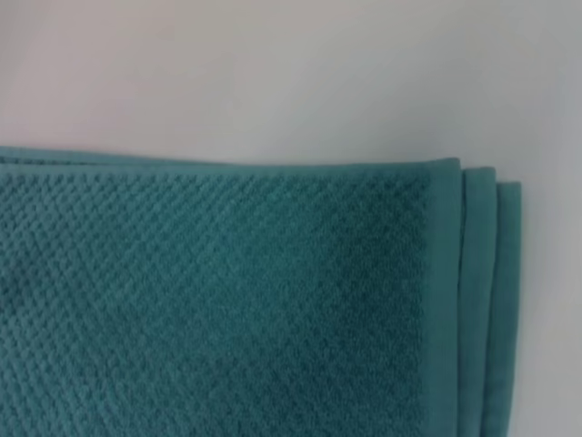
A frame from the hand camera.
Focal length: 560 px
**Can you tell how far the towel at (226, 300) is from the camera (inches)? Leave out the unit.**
11.0

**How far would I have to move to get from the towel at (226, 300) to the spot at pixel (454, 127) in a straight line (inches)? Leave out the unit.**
5.5

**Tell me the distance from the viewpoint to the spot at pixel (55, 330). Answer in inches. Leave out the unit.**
11.3

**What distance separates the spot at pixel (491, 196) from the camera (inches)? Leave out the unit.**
10.7

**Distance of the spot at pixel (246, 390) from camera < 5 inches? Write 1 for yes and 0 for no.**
0

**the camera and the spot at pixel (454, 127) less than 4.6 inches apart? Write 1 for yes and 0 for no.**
0

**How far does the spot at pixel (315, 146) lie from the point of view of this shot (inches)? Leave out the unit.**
11.3

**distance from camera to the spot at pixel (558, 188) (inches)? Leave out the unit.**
10.7

